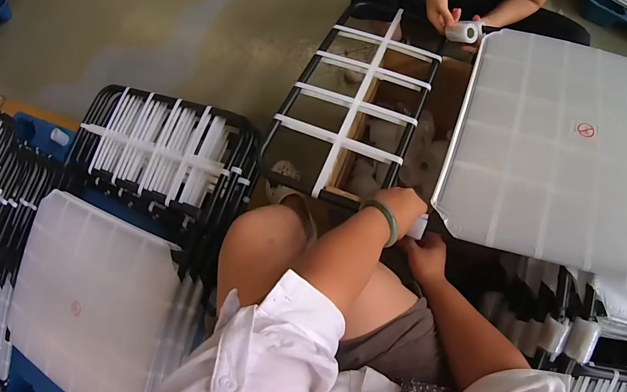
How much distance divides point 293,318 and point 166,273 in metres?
0.54

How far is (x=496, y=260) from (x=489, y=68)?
1.374 ft

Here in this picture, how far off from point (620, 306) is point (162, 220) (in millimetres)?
988

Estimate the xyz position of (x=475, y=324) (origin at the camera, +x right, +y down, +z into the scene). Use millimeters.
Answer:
(212, 173, 434)

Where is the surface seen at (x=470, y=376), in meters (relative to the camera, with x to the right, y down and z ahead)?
(0.192, 0.232, 0.395)

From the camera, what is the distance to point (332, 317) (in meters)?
0.32

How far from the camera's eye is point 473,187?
57.3cm

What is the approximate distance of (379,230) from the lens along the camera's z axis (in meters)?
0.47

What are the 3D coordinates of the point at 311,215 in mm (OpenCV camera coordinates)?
(-4, 51, 976)

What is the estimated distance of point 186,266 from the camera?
742 mm

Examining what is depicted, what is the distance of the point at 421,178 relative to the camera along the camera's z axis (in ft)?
3.05

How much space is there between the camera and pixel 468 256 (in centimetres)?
76.2

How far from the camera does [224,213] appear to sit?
845mm

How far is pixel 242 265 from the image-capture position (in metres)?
0.51

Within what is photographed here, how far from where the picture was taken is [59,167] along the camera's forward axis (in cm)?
89.1

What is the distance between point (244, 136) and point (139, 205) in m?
0.33
